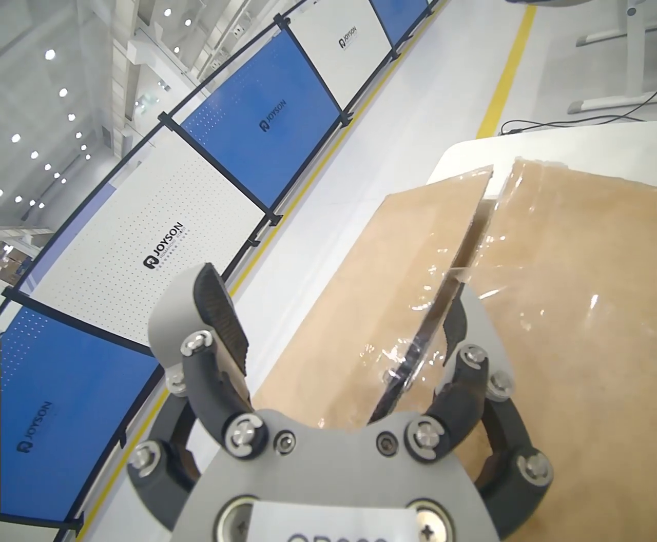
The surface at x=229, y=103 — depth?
Roughly 195.7 cm.

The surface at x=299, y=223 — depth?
Roughly 208.4 cm.

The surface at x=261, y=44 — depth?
Roughly 203.0 cm.

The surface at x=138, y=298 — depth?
Roughly 175.8 cm.

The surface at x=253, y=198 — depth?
Roughly 223.2 cm.

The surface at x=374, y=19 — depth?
Roughly 270.2 cm.

